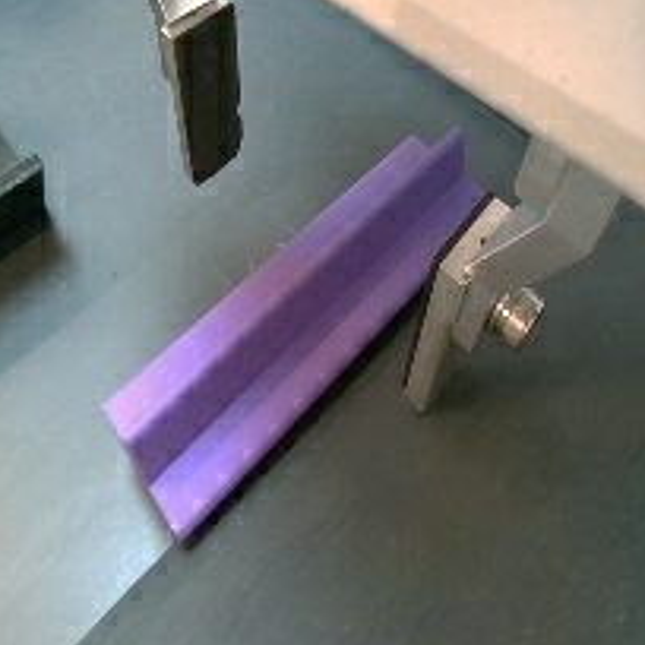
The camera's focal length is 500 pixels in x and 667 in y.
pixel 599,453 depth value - 0.180 m
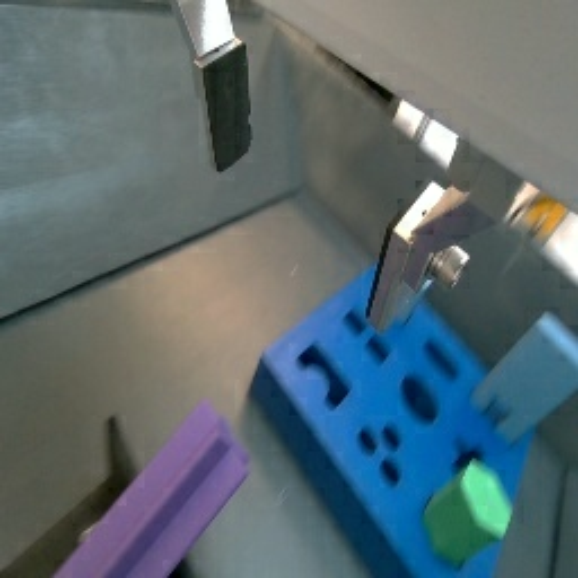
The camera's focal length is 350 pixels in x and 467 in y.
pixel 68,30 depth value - 0.354 m
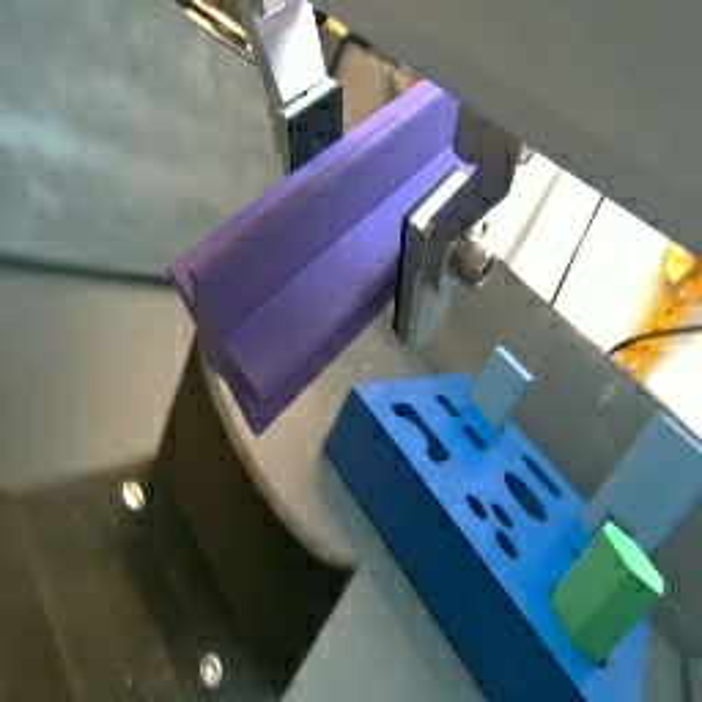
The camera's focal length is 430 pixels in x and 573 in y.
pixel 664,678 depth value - 0.397 m
